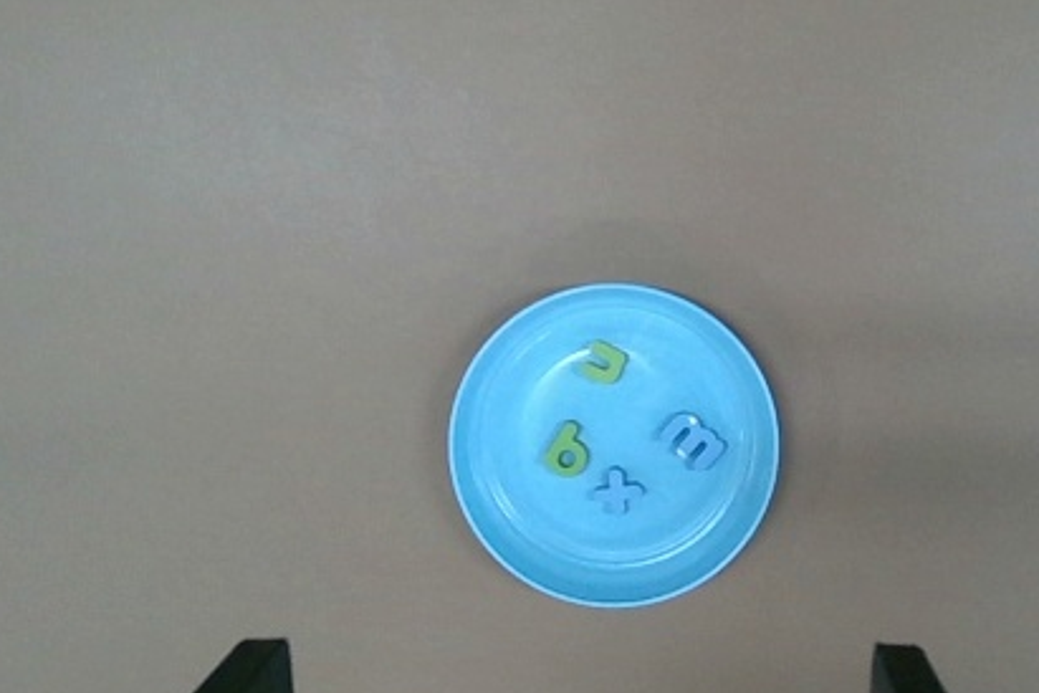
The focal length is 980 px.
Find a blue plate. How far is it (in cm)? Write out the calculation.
Location: (615, 431)
Endpoints: (451, 445), (777, 445)
Span in pixels = 777 - 451 = 326 px
Real span ≈ 19.8 cm
Distance = focal length * real span / span in pixels = 980 * 19.8 / 326 = 59.5 cm
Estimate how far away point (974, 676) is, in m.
0.634
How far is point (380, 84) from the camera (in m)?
0.592
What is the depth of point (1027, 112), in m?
0.595
